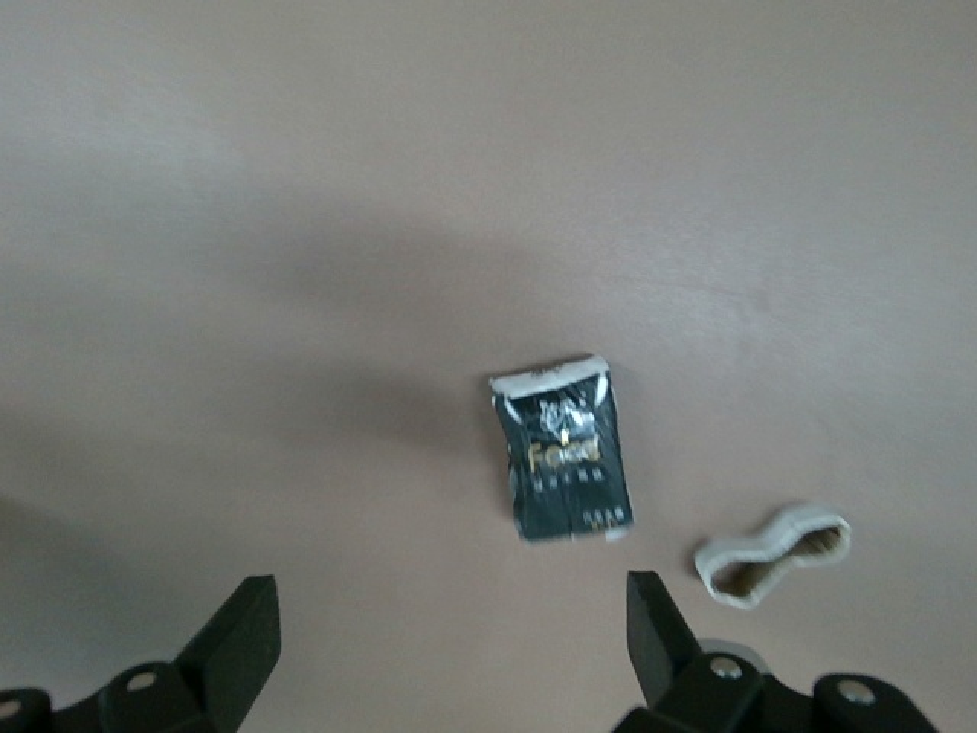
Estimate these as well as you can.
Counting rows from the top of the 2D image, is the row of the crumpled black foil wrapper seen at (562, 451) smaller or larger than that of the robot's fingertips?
smaller
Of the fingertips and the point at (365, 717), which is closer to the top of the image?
the fingertips
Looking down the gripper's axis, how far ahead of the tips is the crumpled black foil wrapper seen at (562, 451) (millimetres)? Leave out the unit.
85
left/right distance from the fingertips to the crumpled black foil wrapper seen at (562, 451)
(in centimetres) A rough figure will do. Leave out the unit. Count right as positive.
+4
